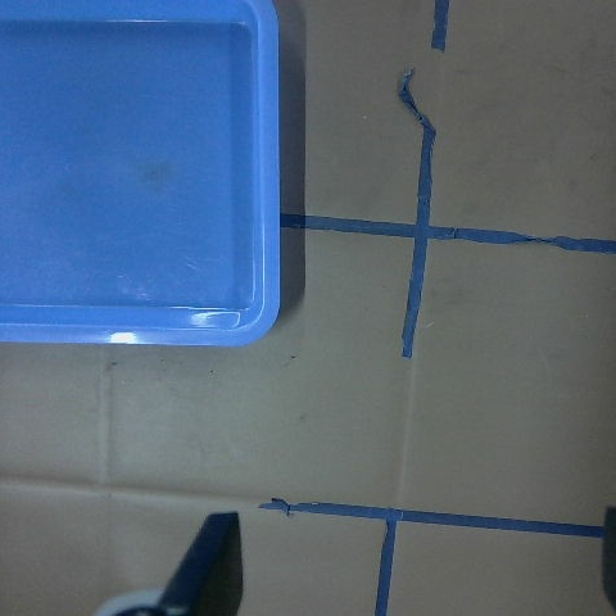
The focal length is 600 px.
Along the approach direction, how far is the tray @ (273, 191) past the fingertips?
about 28.6 centimeters

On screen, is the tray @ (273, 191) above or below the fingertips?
above

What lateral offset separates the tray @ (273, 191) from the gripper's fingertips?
8.6 centimeters to the left

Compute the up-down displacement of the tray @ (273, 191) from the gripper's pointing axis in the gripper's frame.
11.1 centimeters up

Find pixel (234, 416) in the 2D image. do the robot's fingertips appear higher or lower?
lower

